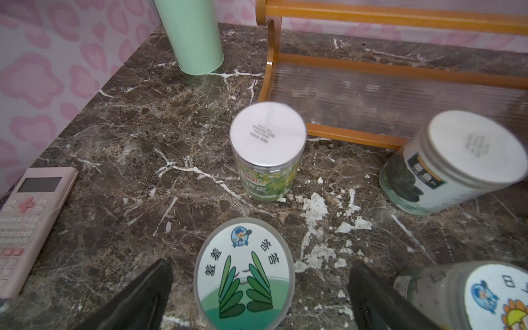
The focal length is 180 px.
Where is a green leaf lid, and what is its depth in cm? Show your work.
Pixel: (244, 273)
Opposite edges: (194, 273), (294, 273)
Span in pixels = 294 - 194 = 100 px
True span ~ 8.0 cm
Depth = focal length * true span / span in pixels = 180 * 8.0 / 100 = 14.4 cm
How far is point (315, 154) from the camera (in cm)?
29.8
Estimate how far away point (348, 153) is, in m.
0.30
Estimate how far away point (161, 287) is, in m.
0.08
